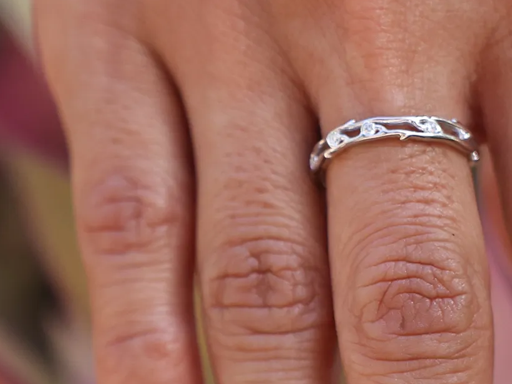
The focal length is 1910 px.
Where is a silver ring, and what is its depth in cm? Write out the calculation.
Position in the image: (392, 131)
Edge pixels: (312, 148), (471, 131)
Size in the image = √((471 - 312)² + (148 - 131)²) = 160 px
Actual size ≈ 2.0 cm
Distance from the camera = focal length · actual size / size in the image = 1910 · 2.0 / 160 = 23.9 cm
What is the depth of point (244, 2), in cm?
24.7
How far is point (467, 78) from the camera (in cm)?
24.4
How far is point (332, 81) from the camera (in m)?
0.24
